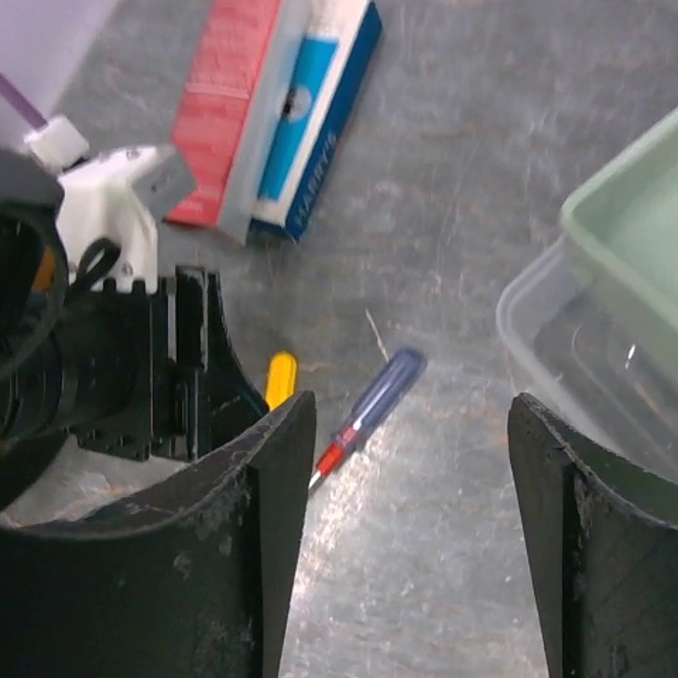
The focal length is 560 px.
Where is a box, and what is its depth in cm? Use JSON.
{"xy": [341, 41], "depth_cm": 40.7}
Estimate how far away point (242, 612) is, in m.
0.087
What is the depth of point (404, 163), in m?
0.418
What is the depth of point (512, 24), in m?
0.421
